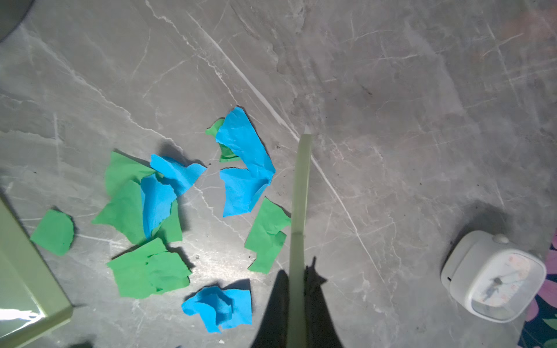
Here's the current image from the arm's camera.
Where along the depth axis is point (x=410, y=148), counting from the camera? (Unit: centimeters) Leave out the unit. 23.3
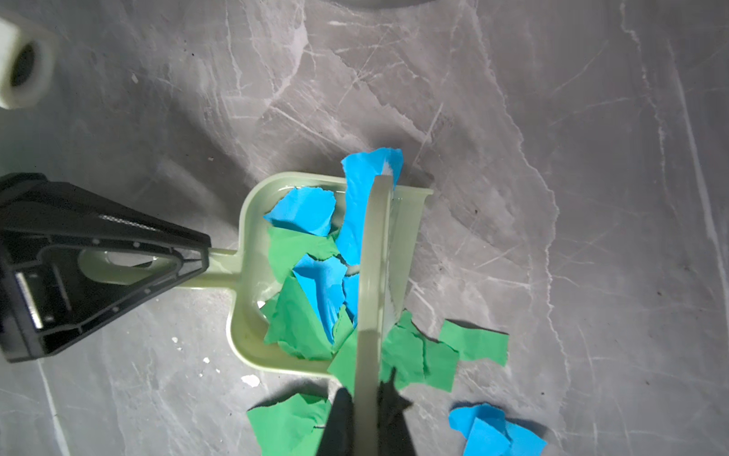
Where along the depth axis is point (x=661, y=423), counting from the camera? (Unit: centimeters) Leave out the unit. 22.1
